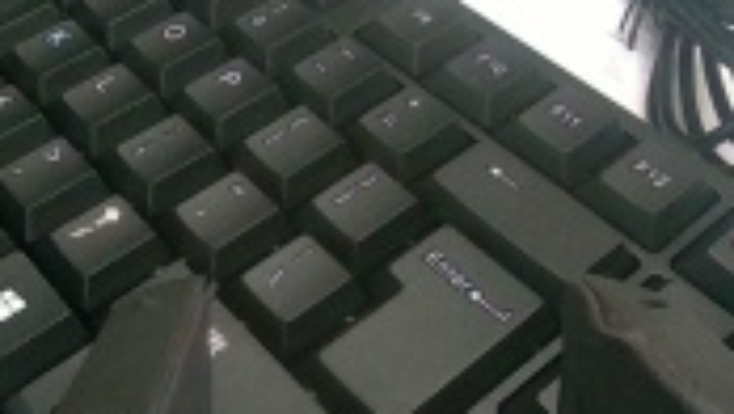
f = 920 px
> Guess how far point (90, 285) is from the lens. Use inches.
about 5.7 inches
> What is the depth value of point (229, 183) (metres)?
about 0.159 metres
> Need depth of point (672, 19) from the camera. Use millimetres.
about 217 millimetres
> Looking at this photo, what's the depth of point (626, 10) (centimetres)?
about 23.4 centimetres
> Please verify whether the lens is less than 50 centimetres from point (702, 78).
yes
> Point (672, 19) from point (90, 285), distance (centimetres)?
about 14.5 centimetres
